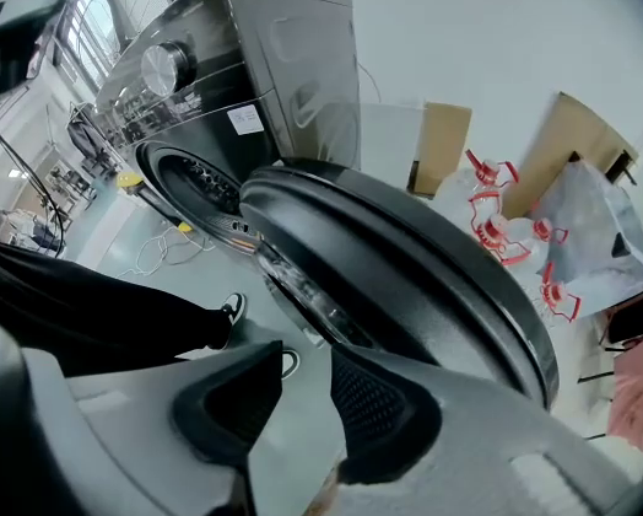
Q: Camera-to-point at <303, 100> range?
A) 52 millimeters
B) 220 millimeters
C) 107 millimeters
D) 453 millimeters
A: B
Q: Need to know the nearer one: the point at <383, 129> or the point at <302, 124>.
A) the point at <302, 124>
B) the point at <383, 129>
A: A
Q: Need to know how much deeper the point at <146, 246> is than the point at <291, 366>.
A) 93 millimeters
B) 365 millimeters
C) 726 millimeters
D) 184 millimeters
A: B
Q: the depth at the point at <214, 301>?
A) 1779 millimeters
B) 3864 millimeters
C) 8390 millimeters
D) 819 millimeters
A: D
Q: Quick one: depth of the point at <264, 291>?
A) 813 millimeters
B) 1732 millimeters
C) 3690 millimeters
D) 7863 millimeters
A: A
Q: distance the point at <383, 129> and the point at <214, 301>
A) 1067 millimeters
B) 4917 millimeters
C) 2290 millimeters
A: A
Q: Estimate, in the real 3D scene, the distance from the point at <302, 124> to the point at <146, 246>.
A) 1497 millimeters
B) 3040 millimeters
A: A
